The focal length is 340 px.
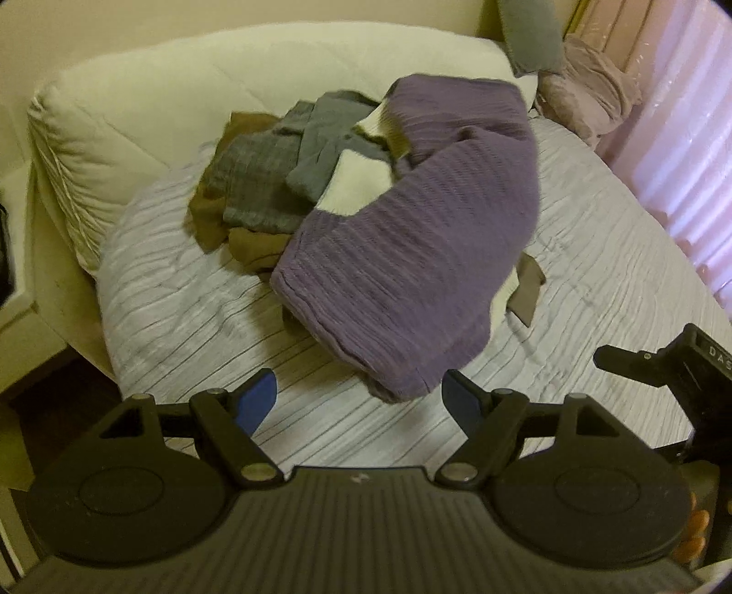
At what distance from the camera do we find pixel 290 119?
1.330ft

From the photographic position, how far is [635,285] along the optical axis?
611 millimetres

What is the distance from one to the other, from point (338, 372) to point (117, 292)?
293mm

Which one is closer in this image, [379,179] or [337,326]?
[337,326]

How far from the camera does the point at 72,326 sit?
15.51 inches

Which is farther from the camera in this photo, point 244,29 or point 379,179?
point 244,29

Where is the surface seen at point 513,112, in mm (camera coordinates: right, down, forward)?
(186, -218, 339)

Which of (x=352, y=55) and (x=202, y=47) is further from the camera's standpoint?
(x=352, y=55)

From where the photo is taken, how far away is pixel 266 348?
32.0 cm

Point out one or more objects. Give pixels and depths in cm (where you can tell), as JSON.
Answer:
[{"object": "grey garment", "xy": [283, 169], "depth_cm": 34.0}, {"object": "cream padded headboard", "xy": [137, 101], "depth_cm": 33.4}, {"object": "pink pillow", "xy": [589, 87], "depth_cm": 105.0}, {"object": "purple knit sweater", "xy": [411, 256], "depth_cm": 25.8}, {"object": "striped grey bed", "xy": [192, 320], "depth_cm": 33.2}, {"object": "floor", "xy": [55, 393]}]

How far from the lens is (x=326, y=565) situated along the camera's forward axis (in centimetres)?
3.8

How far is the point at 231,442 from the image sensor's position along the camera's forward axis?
0.230ft

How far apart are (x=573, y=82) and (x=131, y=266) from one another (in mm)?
1609

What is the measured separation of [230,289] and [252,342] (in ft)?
0.213

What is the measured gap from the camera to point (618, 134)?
3.791 ft

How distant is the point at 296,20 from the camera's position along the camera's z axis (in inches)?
19.61

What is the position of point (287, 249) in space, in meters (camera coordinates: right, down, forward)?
(-0.066, -0.040, 0.306)

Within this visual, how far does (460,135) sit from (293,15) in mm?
493
